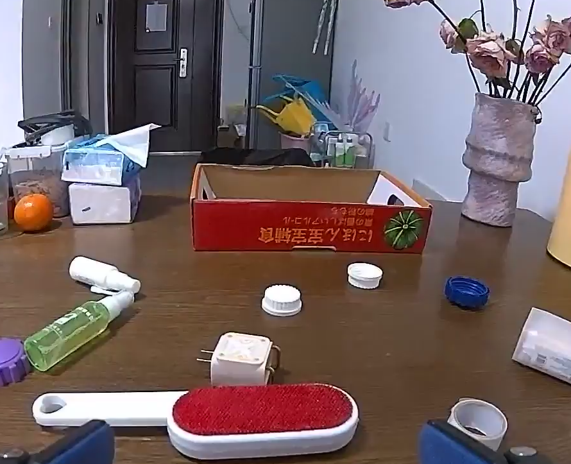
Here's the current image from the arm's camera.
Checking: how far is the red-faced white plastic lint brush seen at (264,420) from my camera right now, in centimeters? 30.0 centimeters from the camera.
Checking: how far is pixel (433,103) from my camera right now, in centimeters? 174.3 centimeters from the camera.
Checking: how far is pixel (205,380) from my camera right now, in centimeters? 38.1 centimeters from the camera.
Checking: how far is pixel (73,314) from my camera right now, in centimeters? 40.5 centimeters from the camera.
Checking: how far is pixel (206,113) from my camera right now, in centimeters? 499.2 centimeters from the camera.
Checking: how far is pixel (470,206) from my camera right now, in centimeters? 88.7 centimeters from the camera.
